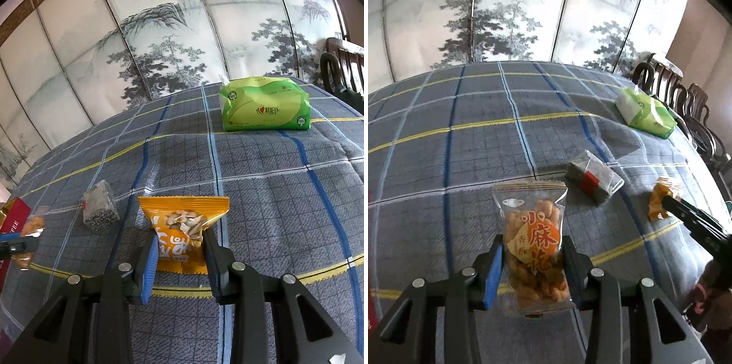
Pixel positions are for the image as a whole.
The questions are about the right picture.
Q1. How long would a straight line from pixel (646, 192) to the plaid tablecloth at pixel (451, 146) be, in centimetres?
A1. 28.1 centimetres

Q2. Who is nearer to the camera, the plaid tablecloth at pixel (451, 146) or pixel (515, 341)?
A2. It looks like pixel (515, 341) is nearer.

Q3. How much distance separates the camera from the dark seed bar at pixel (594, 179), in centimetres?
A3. Its depth is about 18.2 centimetres.

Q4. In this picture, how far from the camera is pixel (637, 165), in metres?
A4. It's about 0.253 metres away.

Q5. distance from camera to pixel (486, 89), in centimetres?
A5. Pixel (486, 89) sits about 29.8 centimetres away.

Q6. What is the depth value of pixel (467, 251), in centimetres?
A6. About 13.4 centimetres from the camera.

